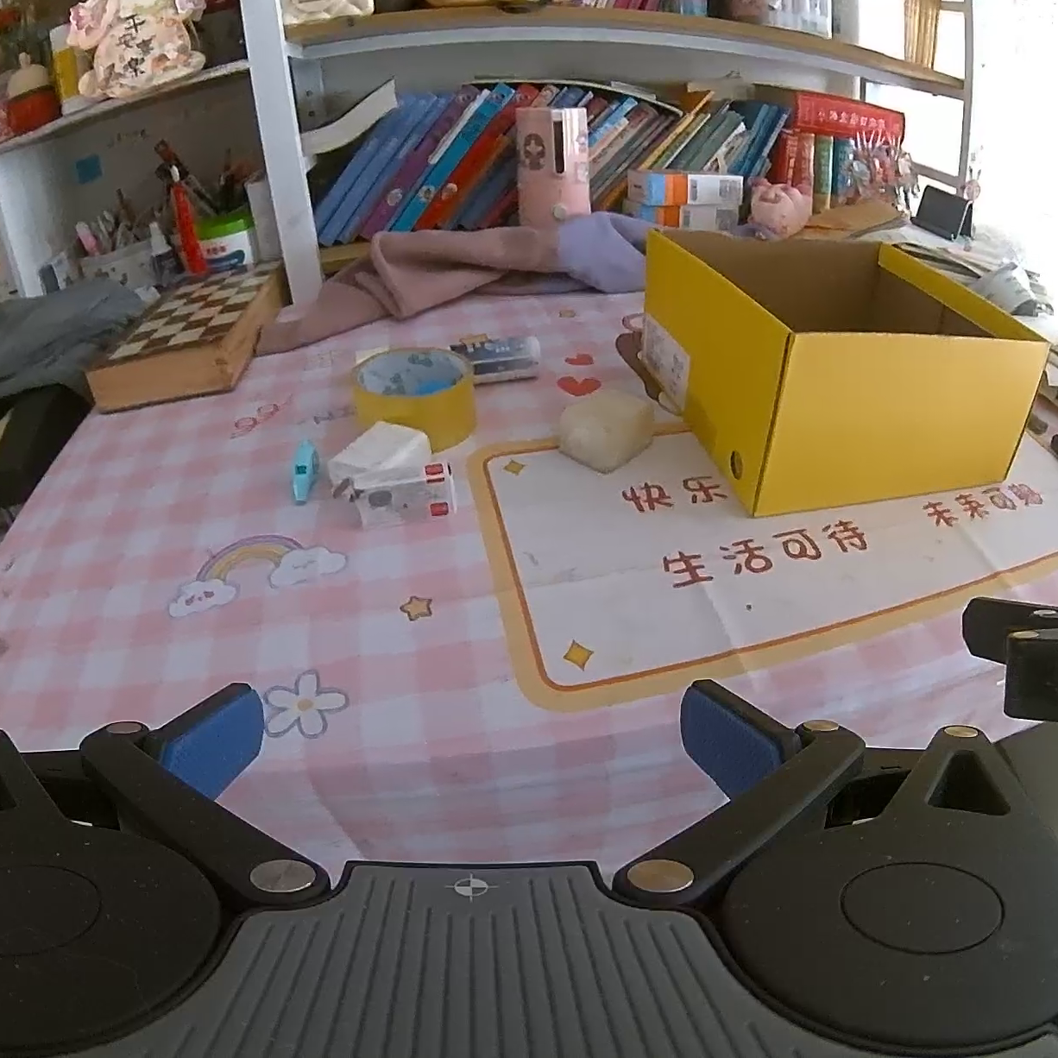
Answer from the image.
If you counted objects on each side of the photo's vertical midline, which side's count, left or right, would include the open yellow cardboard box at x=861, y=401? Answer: Right.
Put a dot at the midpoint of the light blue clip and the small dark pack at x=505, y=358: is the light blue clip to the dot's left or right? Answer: Left.
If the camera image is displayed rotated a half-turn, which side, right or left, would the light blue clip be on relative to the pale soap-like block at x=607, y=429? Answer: Right.
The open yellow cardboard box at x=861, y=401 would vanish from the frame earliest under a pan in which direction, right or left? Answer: Left.
